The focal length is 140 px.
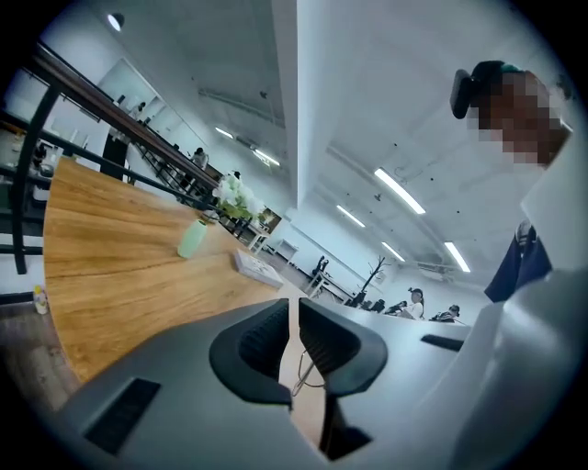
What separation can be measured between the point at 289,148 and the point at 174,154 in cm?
189.3

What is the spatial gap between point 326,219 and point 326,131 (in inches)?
157.64

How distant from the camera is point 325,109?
175.9cm

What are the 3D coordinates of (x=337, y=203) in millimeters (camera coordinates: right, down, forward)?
(2000, -1311, 5904)

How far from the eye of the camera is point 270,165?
5.692 meters

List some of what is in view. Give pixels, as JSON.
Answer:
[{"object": "glasses", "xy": [306, 372]}]

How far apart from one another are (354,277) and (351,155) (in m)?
5.139

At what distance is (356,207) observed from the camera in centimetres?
516.9

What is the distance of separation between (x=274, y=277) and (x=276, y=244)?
5486mm

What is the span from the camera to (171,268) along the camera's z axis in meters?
0.290

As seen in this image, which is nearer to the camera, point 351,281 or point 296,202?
point 296,202

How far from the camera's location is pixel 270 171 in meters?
5.912

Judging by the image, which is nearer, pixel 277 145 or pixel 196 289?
pixel 196 289

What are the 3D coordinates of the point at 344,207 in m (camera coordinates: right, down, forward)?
(2.271, -1.123, 5.735)

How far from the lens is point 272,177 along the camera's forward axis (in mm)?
5945

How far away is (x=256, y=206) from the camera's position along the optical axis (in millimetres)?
348

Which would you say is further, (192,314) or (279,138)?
(279,138)

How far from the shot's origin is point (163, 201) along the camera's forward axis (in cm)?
56.7
